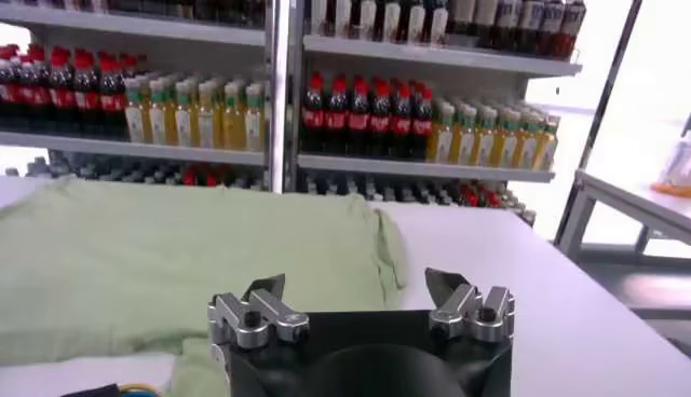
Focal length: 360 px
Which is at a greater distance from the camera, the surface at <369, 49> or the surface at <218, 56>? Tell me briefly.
The farther one is the surface at <218, 56>.
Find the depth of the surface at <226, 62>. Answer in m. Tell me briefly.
It's 1.019 metres away.
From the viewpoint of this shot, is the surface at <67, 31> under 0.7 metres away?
No
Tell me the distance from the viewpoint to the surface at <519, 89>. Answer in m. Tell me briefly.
That's 1.159 metres.
